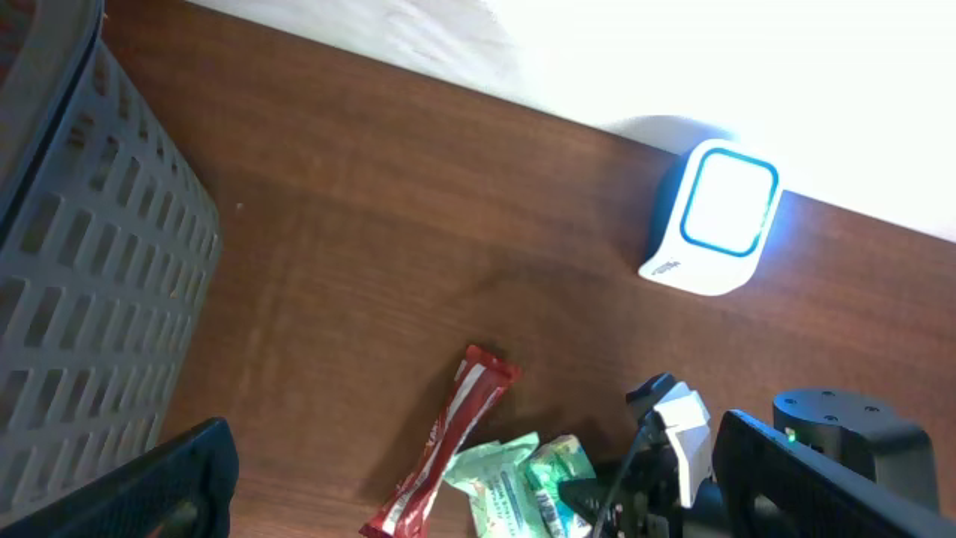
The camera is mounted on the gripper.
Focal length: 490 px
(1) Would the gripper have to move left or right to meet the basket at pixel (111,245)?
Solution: left
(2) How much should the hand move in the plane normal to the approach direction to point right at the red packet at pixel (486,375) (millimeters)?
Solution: 6 right, then 207 down
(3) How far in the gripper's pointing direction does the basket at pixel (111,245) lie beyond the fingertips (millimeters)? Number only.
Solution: 162
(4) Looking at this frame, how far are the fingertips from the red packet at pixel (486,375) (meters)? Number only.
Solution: 0.352
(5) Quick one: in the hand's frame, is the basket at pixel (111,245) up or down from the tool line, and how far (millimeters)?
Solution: 27 down
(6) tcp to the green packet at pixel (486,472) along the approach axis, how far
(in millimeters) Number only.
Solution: 218
